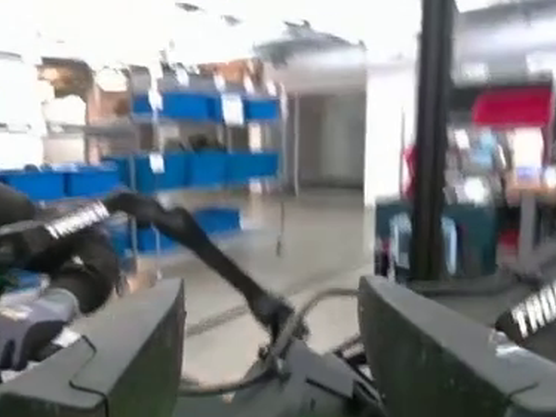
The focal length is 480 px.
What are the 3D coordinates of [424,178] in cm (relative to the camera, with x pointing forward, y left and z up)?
(68.0, -19.7, 4.0)

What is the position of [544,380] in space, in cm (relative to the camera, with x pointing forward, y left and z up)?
(6.6, -3.4, -2.2)

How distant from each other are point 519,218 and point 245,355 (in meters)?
1.59

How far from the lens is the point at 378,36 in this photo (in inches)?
215.95

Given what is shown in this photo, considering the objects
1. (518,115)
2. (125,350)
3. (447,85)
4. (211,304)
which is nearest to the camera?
(125,350)

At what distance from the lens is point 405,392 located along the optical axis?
8.7cm

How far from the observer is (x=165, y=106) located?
360.2 centimetres

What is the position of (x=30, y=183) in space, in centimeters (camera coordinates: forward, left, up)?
(285.7, 156.0, 15.9)

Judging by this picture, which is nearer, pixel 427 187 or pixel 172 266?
pixel 427 187

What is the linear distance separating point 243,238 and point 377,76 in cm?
235.9

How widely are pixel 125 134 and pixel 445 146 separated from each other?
3.30 meters

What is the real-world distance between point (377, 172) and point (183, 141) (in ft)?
8.41

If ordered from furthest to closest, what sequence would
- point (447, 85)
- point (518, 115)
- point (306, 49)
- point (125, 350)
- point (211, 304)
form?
point (306, 49)
point (518, 115)
point (211, 304)
point (447, 85)
point (125, 350)

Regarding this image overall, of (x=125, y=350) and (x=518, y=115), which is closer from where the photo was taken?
(x=125, y=350)

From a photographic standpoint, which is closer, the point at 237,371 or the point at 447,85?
the point at 447,85

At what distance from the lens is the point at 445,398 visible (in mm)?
75

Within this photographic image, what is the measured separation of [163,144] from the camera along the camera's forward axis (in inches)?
151.84

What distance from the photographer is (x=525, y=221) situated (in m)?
2.38

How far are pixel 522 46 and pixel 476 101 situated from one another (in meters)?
0.88

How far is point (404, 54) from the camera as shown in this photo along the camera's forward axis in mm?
5489

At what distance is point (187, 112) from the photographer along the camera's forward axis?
12.125ft

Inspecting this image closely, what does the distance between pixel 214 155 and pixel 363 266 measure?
165.3 centimetres

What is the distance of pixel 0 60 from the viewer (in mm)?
2724
